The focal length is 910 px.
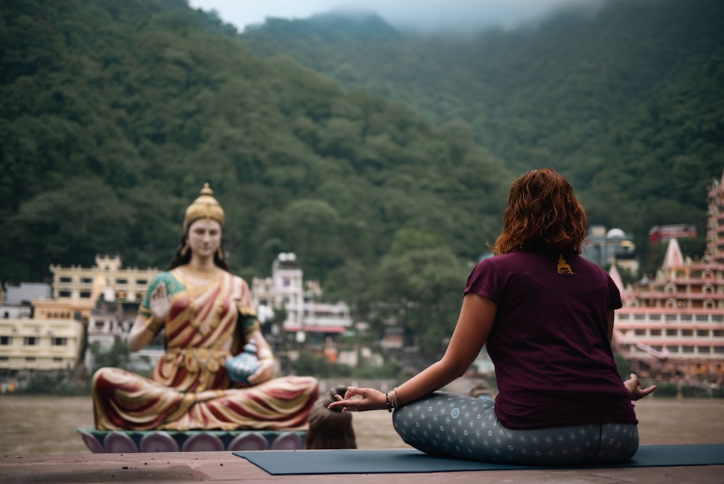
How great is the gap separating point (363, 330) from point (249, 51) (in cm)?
1783

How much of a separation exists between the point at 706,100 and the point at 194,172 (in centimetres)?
1456

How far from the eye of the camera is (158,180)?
27312 millimetres

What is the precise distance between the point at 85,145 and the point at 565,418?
25.5 meters

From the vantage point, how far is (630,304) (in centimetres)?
1773

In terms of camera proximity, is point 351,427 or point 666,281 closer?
point 351,427

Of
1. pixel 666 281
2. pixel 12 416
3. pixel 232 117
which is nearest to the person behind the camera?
pixel 12 416

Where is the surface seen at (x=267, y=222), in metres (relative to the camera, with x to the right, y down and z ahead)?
(-2.68, -0.54, 25.91)

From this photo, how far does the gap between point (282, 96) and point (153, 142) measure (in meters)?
5.93

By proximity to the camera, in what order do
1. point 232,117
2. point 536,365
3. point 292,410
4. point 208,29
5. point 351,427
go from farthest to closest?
point 208,29, point 232,117, point 292,410, point 351,427, point 536,365

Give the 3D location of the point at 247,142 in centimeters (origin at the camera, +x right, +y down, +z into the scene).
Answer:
(-360, -314, 2881)

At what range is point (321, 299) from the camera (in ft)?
79.2

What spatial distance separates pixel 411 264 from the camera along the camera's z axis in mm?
22844

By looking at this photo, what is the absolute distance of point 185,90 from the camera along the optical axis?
104 feet

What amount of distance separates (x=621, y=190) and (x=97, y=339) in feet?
47.8

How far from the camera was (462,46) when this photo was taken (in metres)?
43.3

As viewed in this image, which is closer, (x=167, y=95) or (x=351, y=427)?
(x=351, y=427)

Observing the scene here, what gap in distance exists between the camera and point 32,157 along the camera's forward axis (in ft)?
78.3

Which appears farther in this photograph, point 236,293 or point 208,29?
point 208,29

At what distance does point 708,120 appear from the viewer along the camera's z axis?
2253 cm

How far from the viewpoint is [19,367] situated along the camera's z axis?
56.4 feet

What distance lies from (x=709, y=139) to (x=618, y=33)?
39.4ft

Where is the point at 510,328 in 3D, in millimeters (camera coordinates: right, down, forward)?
(304, 177, 1867)
